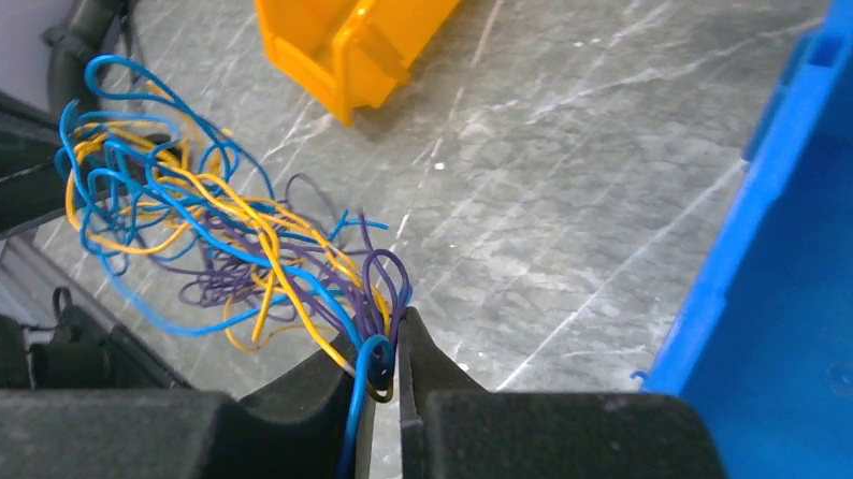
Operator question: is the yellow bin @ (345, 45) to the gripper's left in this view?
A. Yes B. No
A
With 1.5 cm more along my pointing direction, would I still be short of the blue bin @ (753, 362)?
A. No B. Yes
B
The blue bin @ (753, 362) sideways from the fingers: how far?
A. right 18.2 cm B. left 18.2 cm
A
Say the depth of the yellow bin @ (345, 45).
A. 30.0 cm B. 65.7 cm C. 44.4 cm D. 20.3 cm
A
